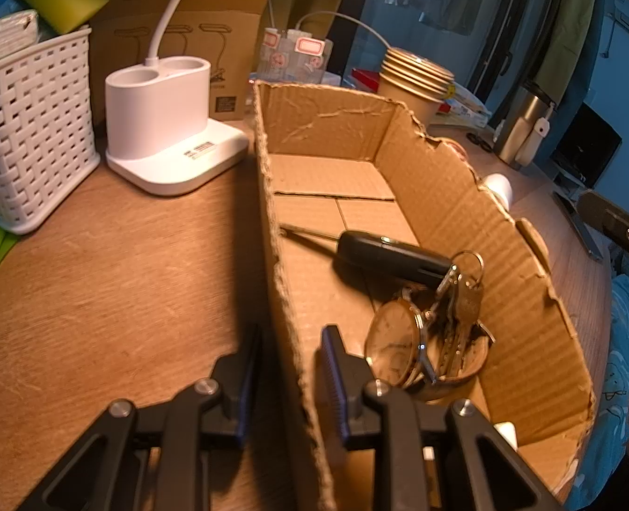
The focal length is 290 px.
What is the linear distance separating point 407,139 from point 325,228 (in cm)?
10.3

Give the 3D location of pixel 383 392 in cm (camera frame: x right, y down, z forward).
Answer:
(2.1, 4.0, 7.5)

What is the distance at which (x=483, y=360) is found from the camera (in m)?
0.113

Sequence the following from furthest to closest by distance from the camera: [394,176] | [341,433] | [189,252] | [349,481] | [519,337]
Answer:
[394,176], [189,252], [519,337], [349,481], [341,433]

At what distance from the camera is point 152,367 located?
104 mm

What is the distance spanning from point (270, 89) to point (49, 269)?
0.190 m

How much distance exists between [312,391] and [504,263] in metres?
0.118

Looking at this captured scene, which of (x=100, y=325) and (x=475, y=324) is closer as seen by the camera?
(x=100, y=325)

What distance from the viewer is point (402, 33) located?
1.815 metres

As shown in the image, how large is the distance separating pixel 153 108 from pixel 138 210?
7.2 cm

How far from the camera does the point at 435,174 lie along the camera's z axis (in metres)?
0.183

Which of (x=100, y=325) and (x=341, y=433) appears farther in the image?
(x=100, y=325)

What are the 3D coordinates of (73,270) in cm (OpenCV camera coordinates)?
(-13.3, 0.7, 11.7)

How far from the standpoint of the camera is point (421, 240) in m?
0.196

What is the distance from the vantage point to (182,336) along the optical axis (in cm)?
11.8

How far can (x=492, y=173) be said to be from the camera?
14.51 inches

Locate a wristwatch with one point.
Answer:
(398, 344)

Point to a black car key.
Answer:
(389, 255)

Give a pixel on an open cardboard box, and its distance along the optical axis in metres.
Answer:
(441, 180), 0.178 metres

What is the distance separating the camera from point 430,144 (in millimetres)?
186
